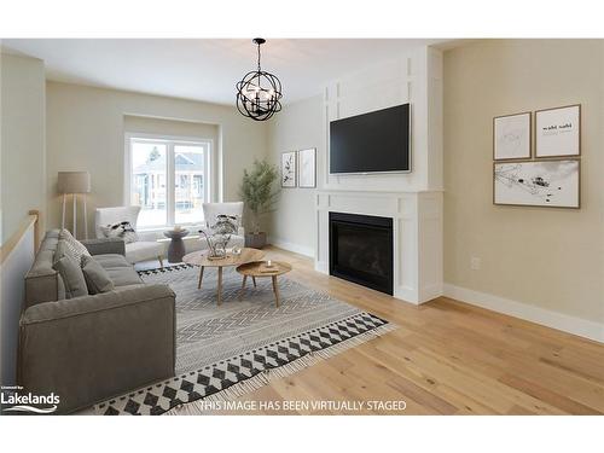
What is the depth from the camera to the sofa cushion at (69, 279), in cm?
200.4
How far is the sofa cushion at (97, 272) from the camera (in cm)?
215.0
